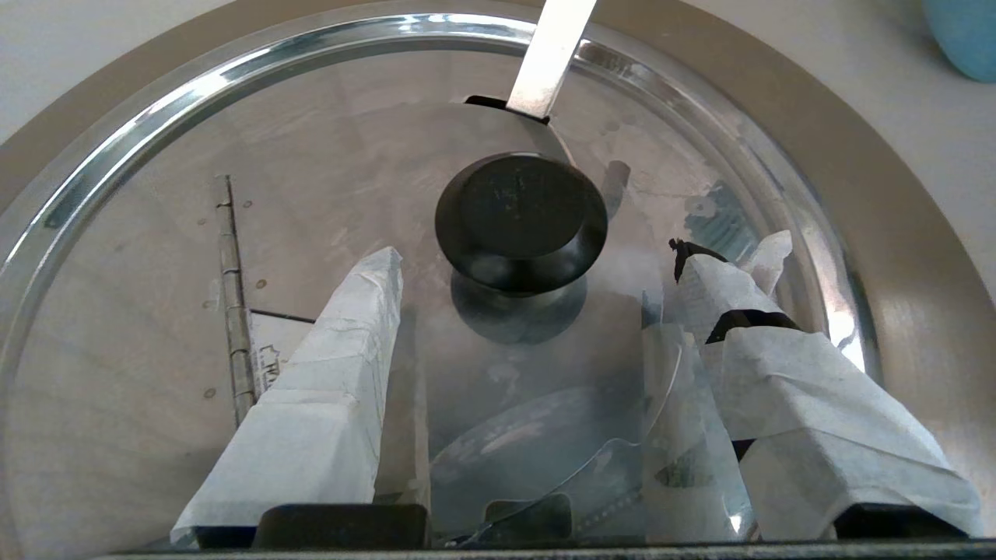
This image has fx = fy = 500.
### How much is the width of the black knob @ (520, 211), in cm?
4.3 cm

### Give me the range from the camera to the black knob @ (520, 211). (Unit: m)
0.124 m

